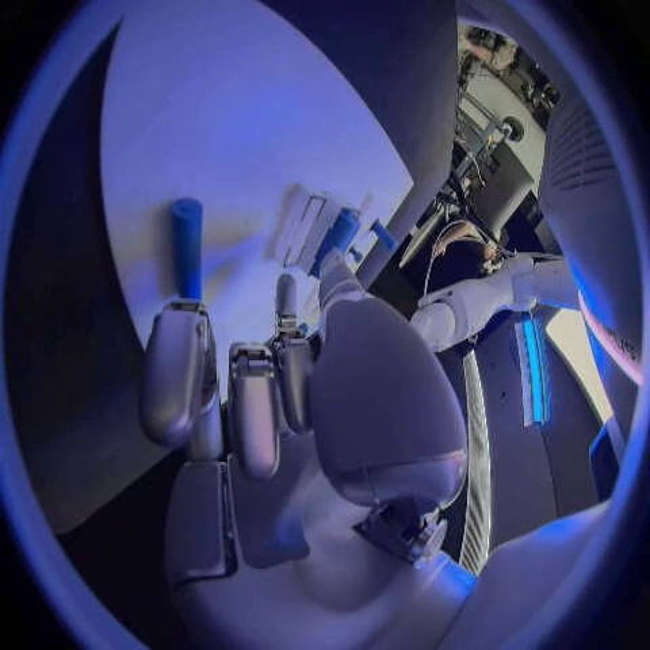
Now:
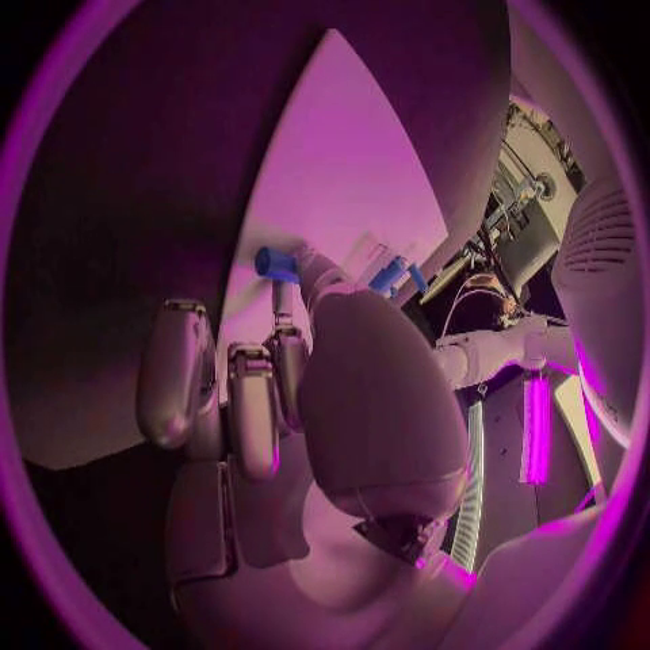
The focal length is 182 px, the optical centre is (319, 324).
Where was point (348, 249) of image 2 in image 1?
[276, 214]
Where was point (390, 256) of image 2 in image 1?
[336, 209]
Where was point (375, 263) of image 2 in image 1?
[320, 220]
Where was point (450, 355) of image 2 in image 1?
[435, 314]
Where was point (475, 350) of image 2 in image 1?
[461, 302]
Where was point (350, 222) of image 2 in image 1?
[262, 176]
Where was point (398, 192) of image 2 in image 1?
[325, 124]
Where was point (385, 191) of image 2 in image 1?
[302, 124]
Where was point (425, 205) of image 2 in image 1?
[373, 141]
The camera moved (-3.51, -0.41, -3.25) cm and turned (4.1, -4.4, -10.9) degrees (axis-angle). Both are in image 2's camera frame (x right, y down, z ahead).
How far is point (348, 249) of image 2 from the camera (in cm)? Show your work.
In image 1: (276, 214)
Lens distortion: too large to triangulate
Depth ≈ 15.4 cm
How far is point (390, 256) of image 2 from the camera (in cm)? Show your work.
In image 1: (336, 209)
Lens distortion: too large to triangulate
Depth ≈ 17.2 cm
